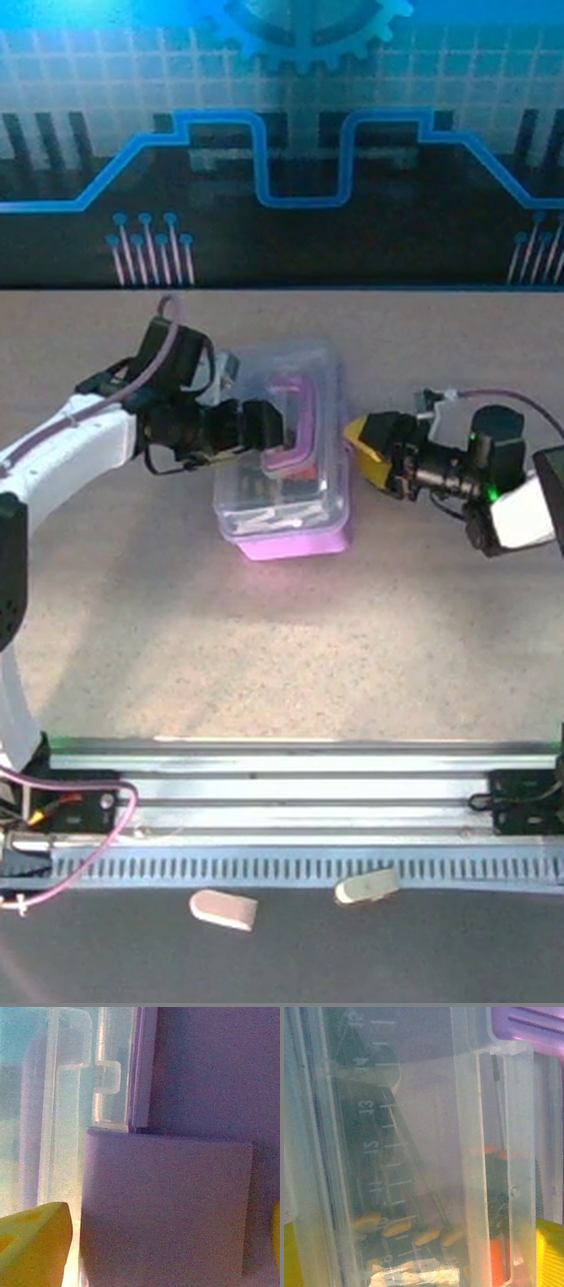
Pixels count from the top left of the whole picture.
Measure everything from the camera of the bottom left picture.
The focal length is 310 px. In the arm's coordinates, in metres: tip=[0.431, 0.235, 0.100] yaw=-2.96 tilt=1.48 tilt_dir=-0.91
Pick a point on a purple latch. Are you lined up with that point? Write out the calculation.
Purple latch: at (164, 1210)
Going straight down, the gripper lands at: (170, 1217)
Error right in the image ≈ 0.009 m
Error up in the image ≈ -0.001 m
Image right, in the arm's axes = (cos(yaw), sin(yaw)) = (cos(-2.96), sin(-2.96)) = (-0.984, -0.181)
Image up, in the arm's axes = (-sin(yaw), cos(yaw)) = (0.181, -0.984)
Move = error right × image right + error up × image up = 0.009 × (-0.984, -0.181) + (-0.001) × (0.181, -0.984) = (-0.009, -0.001) m
Target = tip + move = (0.431, 0.235) + (-0.009, -0.001) = (0.422, 0.234) m
Distance to move = √((-0.009)² + (-0.001)²) = 0.009 m
Lined up (within 0.02 m)? 0.009 < 0.02, so yes
